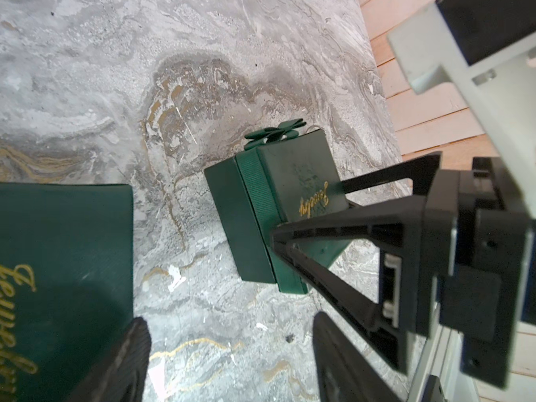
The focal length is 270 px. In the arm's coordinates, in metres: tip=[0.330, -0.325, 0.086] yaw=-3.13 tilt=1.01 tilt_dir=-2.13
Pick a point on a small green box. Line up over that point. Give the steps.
Small green box: pixel (275, 184)
Going straight down, the gripper lands at: (146, 307)
Error right in the image ≈ 0.050 m
Error up in the image ≈ 0.062 m
Image right, in the arm's axes = (cos(yaw), sin(yaw)) = (cos(-3.13), sin(-3.13)) = (-1.000, -0.012)
Image up, in the arm's axes = (-sin(yaw), cos(yaw)) = (0.012, -1.000)
Move = error right * image right + error up * image up = 0.050 * (-1.000, -0.012) + 0.062 * (0.012, -1.000) = (-0.049, -0.063) m
Goal = tip + move = (0.330, -0.325) + (-0.049, -0.063) = (0.281, -0.388) m
Distance to move = sqrt((-0.049)^2 + (-0.063)^2) = 0.080 m
Lined up to begin with (within 0.02 m)? 0.080 >= 0.02, so no
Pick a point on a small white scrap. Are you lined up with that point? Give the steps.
Small white scrap: pixel (175, 274)
Going straight down, the gripper lands at: (146, 307)
Error right in the image ≈ 0.016 m
Error up in the image ≈ 0.016 m
Image right, in the arm's axes = (cos(yaw), sin(yaw)) = (cos(-3.13), sin(-3.13)) = (-1.000, -0.012)
Image up, in the arm's axes = (-sin(yaw), cos(yaw)) = (0.012, -1.000)
Move = error right * image right + error up * image up = 0.016 * (-1.000, -0.012) + 0.016 * (0.012, -1.000) = (-0.016, -0.016) m
Goal = tip + move = (0.330, -0.325) + (-0.016, -0.016) = (0.314, -0.341) m
Distance to move = sqrt((-0.016)^2 + (-0.016)^2) = 0.023 m
Lined up (within 0.02 m)? 0.023 >= 0.02, so no
